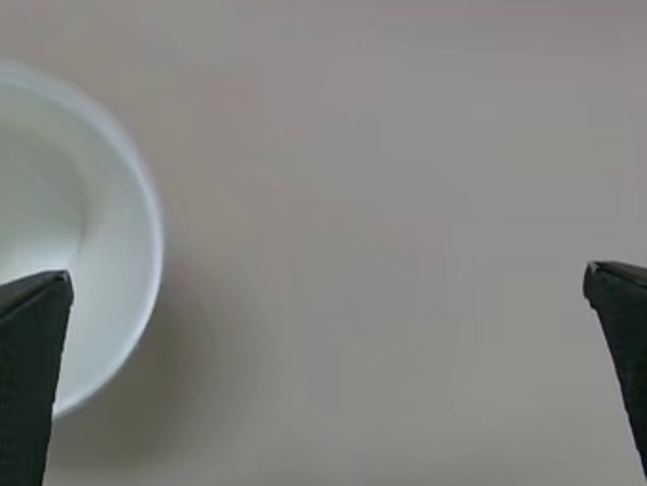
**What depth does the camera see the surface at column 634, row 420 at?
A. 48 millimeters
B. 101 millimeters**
B

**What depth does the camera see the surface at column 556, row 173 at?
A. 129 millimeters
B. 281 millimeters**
B

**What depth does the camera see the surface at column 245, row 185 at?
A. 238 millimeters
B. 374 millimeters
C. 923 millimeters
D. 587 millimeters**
A

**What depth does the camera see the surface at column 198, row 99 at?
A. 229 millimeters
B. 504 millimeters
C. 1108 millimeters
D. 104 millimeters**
A

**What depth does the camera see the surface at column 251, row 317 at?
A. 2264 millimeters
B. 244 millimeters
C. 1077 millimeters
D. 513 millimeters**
B

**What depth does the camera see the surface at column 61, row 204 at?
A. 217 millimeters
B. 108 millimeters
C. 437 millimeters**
A

